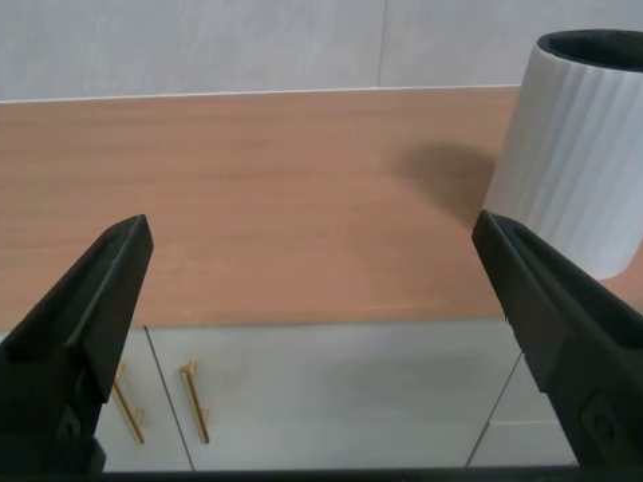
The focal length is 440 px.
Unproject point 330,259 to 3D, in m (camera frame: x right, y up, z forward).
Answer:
(0.008, -0.020, 0.474)

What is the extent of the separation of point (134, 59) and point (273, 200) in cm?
48.5

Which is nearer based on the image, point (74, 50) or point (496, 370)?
point (496, 370)

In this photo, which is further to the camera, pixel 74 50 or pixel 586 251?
pixel 74 50

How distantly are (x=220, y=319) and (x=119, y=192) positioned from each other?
0.911 ft

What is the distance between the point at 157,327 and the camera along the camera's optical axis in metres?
0.400

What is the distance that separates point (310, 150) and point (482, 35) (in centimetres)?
45.0

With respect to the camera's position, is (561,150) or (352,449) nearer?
(561,150)

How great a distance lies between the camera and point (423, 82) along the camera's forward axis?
90.3cm

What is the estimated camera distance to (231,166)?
63.0cm

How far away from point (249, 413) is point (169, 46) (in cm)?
67.0

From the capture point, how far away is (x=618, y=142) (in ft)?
1.244

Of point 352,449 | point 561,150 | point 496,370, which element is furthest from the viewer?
point 352,449

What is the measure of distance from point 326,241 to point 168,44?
56.0 centimetres

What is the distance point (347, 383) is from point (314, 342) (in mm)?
96

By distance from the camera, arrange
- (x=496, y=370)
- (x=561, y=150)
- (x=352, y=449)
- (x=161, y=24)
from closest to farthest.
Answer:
(x=561, y=150)
(x=496, y=370)
(x=352, y=449)
(x=161, y=24)

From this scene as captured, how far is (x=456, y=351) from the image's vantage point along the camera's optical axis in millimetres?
484

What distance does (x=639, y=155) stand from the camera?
38.1 centimetres

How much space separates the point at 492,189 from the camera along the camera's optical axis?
50.3 cm

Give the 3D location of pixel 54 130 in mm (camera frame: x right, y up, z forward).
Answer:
(-465, 193, 720)

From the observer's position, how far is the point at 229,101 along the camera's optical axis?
0.841 m

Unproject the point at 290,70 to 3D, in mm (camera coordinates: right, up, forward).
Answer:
(-63, 334, 856)

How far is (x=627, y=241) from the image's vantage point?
17.35 inches
